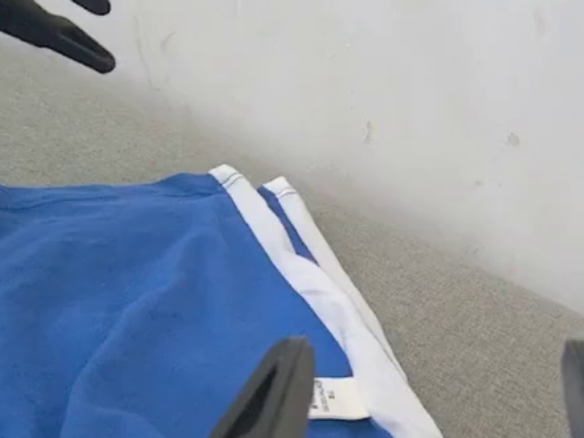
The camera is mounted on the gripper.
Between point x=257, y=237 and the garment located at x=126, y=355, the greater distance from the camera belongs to point x=257, y=237.
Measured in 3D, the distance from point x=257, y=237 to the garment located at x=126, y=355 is 0.114 meters.
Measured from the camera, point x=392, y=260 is 0.399 meters away.
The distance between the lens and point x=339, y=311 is 0.306 meters.
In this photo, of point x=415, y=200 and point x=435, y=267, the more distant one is point x=415, y=200.
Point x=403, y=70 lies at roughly 0.514 meters from the camera.
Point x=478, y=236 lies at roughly 0.538 meters from the camera.
